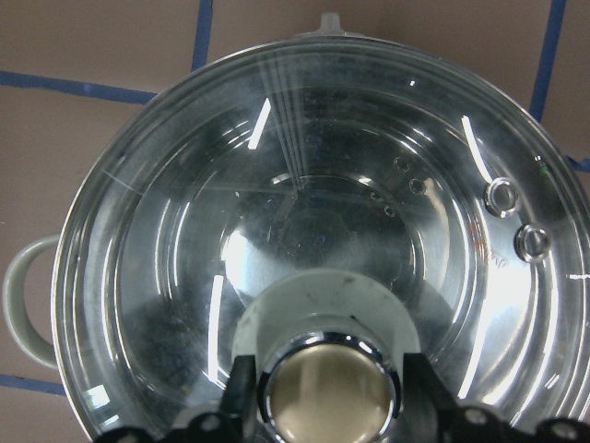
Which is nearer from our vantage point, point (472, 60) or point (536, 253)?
point (536, 253)

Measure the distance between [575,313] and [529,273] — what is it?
0.080ft

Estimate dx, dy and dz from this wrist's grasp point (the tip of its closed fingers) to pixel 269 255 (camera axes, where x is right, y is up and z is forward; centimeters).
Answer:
(-2.5, 4.1, 5.5)

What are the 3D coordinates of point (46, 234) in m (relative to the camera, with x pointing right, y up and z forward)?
(-0.191, -0.010, 0.327)

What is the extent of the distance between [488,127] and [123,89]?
9.80 inches

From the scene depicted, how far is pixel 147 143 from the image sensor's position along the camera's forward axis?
180 mm

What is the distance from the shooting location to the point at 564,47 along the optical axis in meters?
0.29

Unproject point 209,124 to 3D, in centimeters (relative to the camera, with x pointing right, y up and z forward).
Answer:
(-3.8, 4.2, 18.5)

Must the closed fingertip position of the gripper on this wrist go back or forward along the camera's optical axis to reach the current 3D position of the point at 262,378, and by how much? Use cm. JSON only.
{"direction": "back", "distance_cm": 2.5}

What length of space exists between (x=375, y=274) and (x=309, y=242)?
39 millimetres

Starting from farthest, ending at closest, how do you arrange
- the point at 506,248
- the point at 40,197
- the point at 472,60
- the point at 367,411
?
the point at 40,197 > the point at 472,60 > the point at 506,248 > the point at 367,411

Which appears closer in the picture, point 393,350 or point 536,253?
point 393,350

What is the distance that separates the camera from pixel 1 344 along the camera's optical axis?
342 millimetres

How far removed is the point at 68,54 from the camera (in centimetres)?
30.6

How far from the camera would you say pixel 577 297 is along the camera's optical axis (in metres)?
0.19

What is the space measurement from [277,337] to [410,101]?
0.11 metres

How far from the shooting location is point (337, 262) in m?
0.22

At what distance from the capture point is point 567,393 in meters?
0.19

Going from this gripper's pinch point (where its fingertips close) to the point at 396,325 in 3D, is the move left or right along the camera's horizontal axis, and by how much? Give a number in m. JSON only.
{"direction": "right", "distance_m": 0.024}

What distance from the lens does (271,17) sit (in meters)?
0.30

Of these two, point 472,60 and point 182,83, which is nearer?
point 182,83

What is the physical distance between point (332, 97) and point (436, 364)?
5.60 inches

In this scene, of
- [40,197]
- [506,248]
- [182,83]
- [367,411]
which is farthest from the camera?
[40,197]

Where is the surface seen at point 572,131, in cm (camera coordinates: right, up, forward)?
(19.6, 6.4, 30.3)

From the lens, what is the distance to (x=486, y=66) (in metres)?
0.30

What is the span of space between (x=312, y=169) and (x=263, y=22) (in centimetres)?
14.2

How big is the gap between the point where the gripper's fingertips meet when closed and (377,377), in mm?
31
